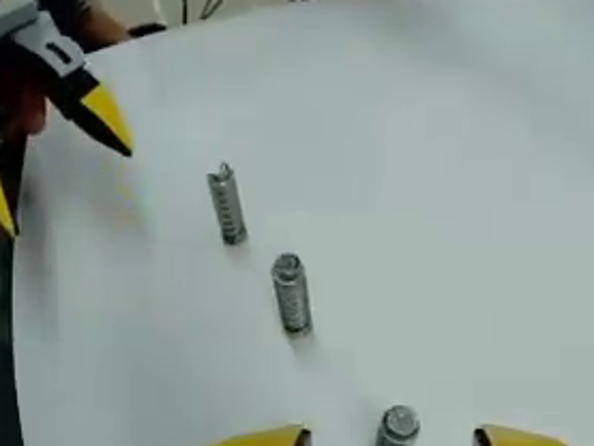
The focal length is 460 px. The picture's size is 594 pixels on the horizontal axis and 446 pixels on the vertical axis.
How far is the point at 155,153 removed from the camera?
36.6cm

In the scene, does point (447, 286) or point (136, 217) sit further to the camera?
point (136, 217)

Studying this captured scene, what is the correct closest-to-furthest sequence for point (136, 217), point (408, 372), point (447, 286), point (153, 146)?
point (408, 372), point (447, 286), point (136, 217), point (153, 146)

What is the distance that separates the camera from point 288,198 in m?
0.318

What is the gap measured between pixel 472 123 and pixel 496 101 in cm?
5.3

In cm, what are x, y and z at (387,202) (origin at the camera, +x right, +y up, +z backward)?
(6.2, 1.4, -31.0)

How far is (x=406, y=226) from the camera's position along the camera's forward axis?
0.965 ft

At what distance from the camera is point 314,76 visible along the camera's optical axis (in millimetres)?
436

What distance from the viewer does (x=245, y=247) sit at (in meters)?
0.291

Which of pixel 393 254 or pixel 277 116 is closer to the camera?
pixel 393 254

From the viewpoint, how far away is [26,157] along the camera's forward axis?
1.258 ft

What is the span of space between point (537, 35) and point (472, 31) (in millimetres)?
99

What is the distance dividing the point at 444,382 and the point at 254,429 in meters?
0.101

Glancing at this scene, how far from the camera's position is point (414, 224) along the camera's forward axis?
0.968 feet

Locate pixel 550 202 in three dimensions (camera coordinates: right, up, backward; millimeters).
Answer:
(188, 17, -303)

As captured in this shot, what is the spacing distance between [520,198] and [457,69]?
198mm

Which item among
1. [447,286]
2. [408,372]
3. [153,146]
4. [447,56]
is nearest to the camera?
[408,372]

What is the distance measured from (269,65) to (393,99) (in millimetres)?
140

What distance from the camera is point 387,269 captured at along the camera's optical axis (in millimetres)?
271

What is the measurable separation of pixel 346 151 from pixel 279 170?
0.181 ft

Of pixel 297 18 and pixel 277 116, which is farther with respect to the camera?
pixel 297 18

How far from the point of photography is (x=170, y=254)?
11.46 inches

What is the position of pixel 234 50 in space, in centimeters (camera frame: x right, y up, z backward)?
(-7.5, 19.3, -48.5)
